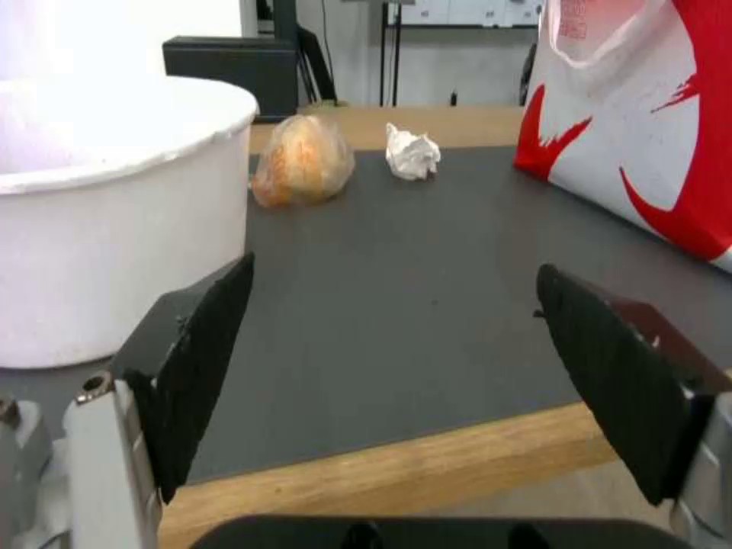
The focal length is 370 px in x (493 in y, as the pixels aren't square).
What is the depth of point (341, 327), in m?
0.250
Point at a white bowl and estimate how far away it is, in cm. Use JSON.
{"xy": [123, 174], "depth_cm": 17.3}
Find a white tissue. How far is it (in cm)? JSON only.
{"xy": [412, 155], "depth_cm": 41.5}
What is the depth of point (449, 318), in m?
0.261
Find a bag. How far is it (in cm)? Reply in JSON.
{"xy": [306, 162], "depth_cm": 37.2}
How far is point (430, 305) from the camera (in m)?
0.270
